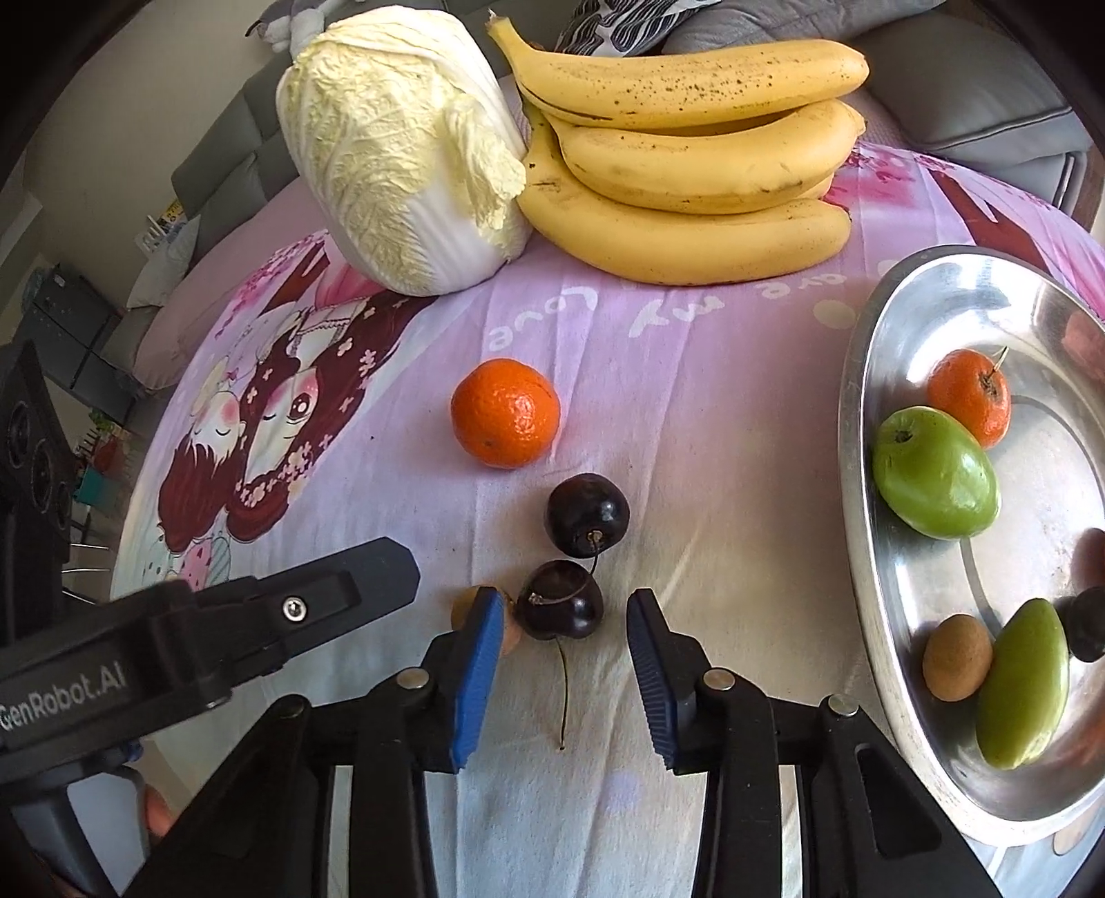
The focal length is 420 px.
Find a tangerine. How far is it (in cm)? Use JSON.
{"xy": [504, 409], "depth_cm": 13.6}
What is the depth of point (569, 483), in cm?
13.6
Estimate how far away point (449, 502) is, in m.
0.164
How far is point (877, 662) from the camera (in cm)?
7.5
